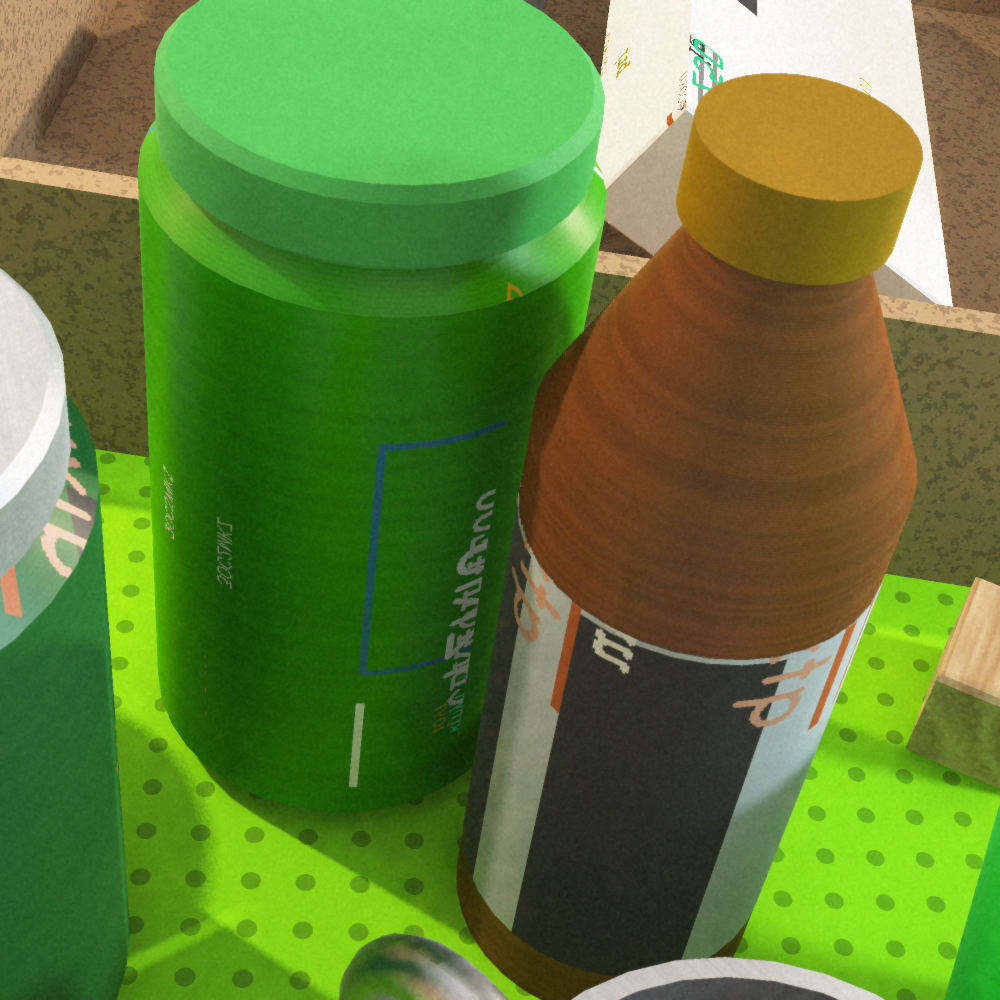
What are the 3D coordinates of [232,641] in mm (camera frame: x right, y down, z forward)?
(-49, 26, 312)

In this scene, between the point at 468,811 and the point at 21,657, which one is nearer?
the point at 21,657

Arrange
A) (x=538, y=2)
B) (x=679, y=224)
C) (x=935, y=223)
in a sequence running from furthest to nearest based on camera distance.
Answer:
1. (x=538, y=2)
2. (x=935, y=223)
3. (x=679, y=224)

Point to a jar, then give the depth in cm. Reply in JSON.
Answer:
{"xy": [351, 369], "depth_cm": 26.1}

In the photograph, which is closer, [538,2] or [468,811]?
[468,811]

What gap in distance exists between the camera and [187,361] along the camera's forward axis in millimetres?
275

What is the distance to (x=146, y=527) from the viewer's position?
398 millimetres

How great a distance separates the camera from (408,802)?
351mm

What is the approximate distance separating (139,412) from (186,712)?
0.306 ft

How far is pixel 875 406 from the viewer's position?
238mm

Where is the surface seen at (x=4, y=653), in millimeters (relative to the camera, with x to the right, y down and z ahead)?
(-62, 19, 216)

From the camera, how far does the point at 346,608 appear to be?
0.979 feet

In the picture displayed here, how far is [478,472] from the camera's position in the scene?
0.284m

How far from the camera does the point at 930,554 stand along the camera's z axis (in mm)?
409

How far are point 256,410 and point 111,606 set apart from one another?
0.409 feet

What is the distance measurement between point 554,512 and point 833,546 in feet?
0.132

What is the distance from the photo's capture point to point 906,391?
14.80 inches

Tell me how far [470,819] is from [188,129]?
5.45 inches
